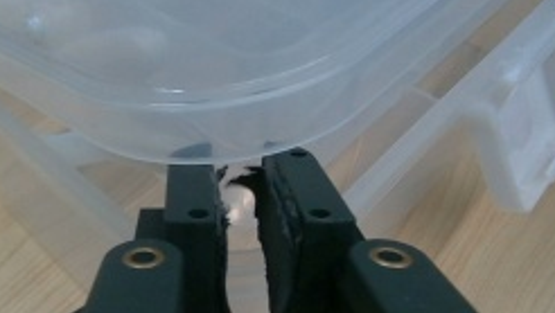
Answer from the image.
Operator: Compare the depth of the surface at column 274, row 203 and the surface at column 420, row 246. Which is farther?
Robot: The surface at column 420, row 246 sits farther back.
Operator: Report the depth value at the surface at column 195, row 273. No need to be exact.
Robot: Maybe 8 cm.
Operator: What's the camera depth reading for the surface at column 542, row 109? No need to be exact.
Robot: Maybe 22 cm.
